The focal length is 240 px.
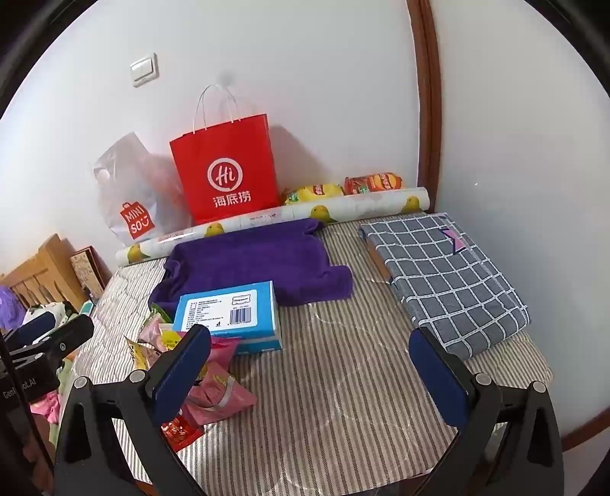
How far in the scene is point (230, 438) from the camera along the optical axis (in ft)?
0.705

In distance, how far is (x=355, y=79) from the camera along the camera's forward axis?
1.635 feet

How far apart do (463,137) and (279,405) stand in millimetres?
721

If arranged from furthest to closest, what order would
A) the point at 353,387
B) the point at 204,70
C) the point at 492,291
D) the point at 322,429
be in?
1. the point at 204,70
2. the point at 492,291
3. the point at 353,387
4. the point at 322,429

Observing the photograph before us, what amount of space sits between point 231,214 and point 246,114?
27.6cm

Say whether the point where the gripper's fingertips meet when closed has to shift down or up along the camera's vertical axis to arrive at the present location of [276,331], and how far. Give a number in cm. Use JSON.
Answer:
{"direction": "down", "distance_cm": 5.5}

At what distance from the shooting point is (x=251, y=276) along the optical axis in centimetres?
44.1

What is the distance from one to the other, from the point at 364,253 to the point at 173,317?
0.389 m

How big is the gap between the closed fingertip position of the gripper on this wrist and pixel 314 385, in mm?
190

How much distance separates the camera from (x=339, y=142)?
0.612 metres

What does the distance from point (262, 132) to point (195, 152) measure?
0.159 meters

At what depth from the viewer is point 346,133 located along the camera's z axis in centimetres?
59.7

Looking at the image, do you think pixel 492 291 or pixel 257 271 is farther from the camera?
pixel 257 271

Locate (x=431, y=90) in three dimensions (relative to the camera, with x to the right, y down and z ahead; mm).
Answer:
(357, -497, 490)

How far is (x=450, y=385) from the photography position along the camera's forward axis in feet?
0.211

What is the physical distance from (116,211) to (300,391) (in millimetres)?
614

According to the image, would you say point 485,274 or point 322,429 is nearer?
point 322,429

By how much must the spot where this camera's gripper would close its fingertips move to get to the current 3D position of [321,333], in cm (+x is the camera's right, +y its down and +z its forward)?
(1.6, 7.3, 20.6)

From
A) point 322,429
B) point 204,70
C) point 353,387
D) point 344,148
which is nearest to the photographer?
point 322,429

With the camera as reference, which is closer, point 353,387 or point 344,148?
point 353,387

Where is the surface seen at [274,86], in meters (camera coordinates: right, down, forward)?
(-0.094, -0.453, 0.489)

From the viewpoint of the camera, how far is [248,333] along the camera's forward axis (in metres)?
0.284

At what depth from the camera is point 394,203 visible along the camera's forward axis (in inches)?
21.64

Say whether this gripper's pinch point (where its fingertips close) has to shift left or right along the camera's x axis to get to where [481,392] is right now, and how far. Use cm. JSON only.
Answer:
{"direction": "right", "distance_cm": 5.5}

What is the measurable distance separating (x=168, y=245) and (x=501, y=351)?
719mm

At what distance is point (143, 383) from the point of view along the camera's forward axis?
56 millimetres

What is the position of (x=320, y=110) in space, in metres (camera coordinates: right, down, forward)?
(0.028, -0.407, 0.548)
